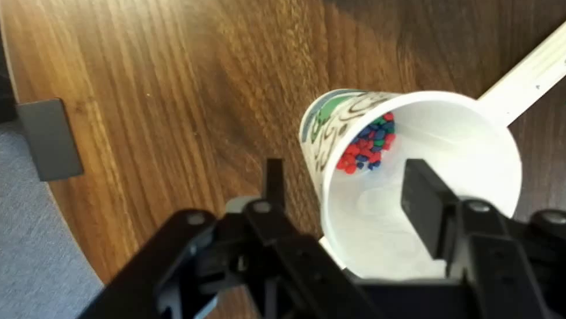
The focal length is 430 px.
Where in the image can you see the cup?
(454, 140)

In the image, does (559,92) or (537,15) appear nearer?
(537,15)

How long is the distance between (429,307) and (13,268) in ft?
3.499

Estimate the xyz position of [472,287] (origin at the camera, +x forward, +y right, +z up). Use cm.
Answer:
(9.1, 3.9, -2.6)

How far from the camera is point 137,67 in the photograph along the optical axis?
25.5cm

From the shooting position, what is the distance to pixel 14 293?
943mm

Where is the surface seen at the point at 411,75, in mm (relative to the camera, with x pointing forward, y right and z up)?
(286, 86, 57)

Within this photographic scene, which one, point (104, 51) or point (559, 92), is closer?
point (104, 51)

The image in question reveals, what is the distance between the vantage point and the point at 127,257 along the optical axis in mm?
291

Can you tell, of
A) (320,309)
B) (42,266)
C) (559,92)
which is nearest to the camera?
(320,309)

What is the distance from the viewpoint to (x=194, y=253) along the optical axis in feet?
0.343

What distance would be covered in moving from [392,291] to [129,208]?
0.738 feet

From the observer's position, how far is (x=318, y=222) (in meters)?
0.309

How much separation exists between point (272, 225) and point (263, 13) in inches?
6.98

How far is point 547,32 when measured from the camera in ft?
0.962

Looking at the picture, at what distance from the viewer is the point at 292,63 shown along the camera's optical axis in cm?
27.0

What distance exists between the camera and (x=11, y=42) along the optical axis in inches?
9.38

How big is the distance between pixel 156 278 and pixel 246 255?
0.030 meters
